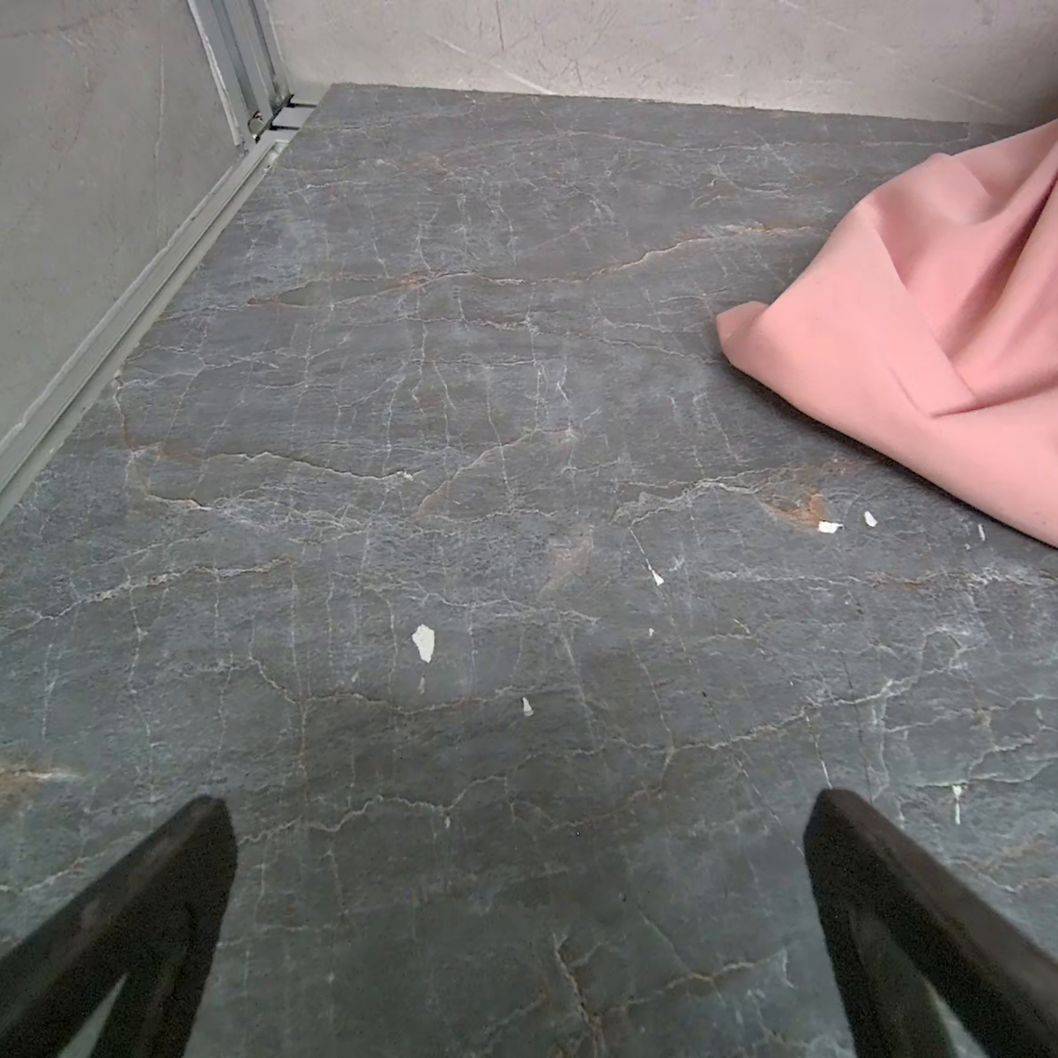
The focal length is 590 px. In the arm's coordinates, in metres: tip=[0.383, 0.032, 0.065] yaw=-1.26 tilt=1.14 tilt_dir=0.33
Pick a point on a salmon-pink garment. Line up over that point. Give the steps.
Salmon-pink garment: at (1054, 376)
Where the gripper would land: (526, 894)
Gap right in the image ≈ 0.175 m
Gap up in the image ≈ 0.131 m
Image right, in the arm's axes = (cos(yaw), sin(yaw)) = (cos(-1.26), sin(-1.26)) = (0.306, -0.952)
Image up, in the arm's axes = (-sin(yaw), cos(yaw)) = (0.952, 0.306)
Move = gap right * image right + gap up * image up = 0.175 * (0.306, -0.952) + 0.131 * (0.952, 0.306) = (0.178, -0.127) m
New position = tip + move = (0.383, 0.032) + (0.178, -0.127) = (0.561, -0.095) m
Distance to move = sqrt(0.178^2 + (-0.127)^2) = 0.219 m
Lined up to begin with (within 0.02 m)? 0.219 >= 0.02, so no
